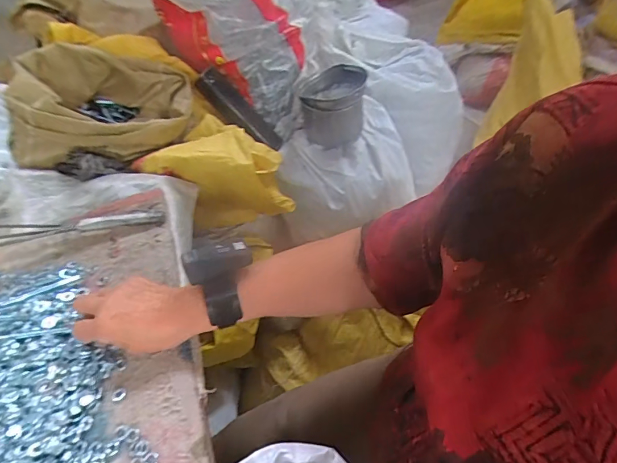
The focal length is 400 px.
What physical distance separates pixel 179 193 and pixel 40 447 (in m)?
0.37

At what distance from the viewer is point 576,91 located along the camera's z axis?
0.23m

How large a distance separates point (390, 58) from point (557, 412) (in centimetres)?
107.4

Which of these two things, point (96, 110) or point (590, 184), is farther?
point (96, 110)

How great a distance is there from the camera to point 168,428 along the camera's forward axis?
39.3 centimetres

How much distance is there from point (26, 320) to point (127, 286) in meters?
0.16

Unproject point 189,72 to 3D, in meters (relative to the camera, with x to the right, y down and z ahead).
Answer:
(-0.270, -0.360, 0.905)

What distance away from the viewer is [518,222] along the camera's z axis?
25.1cm

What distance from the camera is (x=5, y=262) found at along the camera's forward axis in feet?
1.86

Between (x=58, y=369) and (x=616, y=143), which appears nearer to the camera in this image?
(x=616, y=143)

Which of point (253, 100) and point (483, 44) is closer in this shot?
point (253, 100)

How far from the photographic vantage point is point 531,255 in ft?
0.81

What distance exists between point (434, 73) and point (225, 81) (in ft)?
1.91

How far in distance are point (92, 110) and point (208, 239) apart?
0.33 m

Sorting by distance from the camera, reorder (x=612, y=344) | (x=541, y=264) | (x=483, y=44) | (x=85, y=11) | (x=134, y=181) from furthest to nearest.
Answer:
1. (x=483, y=44)
2. (x=85, y=11)
3. (x=134, y=181)
4. (x=541, y=264)
5. (x=612, y=344)

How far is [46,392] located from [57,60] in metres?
0.58

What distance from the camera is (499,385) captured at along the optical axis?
246mm

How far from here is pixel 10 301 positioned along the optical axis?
1.620ft

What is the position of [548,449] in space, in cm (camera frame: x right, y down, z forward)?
(13.8, 12.5, 22.9)

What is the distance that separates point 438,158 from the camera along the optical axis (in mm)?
1168

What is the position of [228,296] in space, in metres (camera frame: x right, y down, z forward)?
(-0.084, 0.069, 0.423)

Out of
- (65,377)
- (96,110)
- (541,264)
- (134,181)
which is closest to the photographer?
(541,264)

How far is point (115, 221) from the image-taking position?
22.22 inches
